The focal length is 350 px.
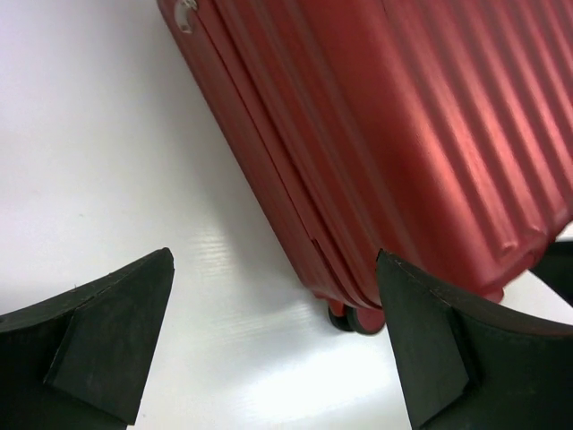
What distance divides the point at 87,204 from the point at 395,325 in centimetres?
33.2

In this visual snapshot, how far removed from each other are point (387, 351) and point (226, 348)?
0.705 ft

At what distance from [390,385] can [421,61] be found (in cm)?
40.0

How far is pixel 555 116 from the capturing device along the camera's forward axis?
0.261 m

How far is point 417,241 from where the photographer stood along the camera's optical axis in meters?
0.215

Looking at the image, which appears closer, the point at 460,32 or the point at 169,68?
the point at 460,32

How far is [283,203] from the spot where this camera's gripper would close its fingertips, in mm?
187

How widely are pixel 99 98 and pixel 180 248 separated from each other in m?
0.179

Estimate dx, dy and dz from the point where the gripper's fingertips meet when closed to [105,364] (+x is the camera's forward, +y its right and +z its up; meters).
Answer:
(-0.054, -0.044, -0.022)

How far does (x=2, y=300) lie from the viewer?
311 millimetres

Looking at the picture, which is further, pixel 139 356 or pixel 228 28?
pixel 228 28

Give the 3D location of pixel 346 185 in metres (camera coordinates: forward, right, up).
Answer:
(0.237, 0.039, 0.020)

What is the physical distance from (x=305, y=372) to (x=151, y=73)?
0.386 m

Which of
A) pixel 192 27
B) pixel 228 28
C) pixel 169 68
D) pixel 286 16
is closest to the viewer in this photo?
pixel 286 16

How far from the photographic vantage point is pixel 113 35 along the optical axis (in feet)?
1.251

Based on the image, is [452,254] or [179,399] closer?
[452,254]

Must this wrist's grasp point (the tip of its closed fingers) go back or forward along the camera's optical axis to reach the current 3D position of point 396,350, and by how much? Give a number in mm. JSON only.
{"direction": "back", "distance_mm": 28}

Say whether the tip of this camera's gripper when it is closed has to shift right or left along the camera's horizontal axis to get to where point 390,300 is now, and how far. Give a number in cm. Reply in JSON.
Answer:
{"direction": "right", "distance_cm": 4.4}

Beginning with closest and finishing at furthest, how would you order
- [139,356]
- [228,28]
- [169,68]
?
1. [139,356]
2. [228,28]
3. [169,68]

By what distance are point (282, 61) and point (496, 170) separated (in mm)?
156

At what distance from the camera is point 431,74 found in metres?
0.215

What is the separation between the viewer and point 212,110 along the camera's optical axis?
0.405 m

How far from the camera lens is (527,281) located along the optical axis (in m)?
0.586

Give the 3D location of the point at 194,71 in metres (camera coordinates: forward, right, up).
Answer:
(0.389, -0.106, 0.160)

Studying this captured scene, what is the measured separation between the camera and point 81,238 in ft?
1.120

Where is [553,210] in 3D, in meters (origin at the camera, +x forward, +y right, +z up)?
(0.243, 0.184, 0.004)

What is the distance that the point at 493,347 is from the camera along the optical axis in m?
0.065
